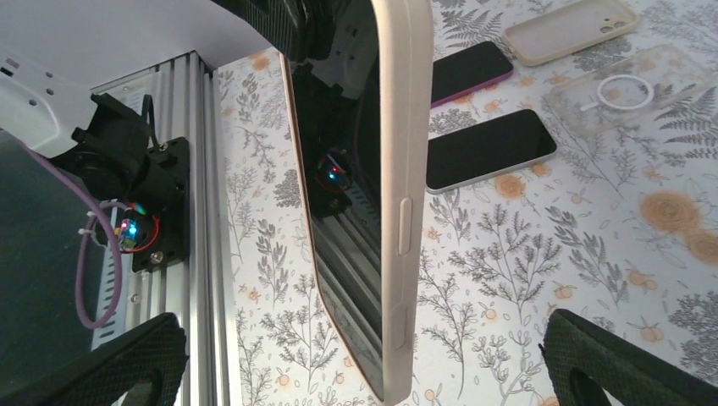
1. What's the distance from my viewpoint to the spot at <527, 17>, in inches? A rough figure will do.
20
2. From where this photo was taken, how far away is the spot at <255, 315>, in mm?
382
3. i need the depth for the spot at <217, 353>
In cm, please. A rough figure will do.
37
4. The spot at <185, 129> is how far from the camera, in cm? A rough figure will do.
54
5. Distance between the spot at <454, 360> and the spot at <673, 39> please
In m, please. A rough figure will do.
0.46
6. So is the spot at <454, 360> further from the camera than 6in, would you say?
yes
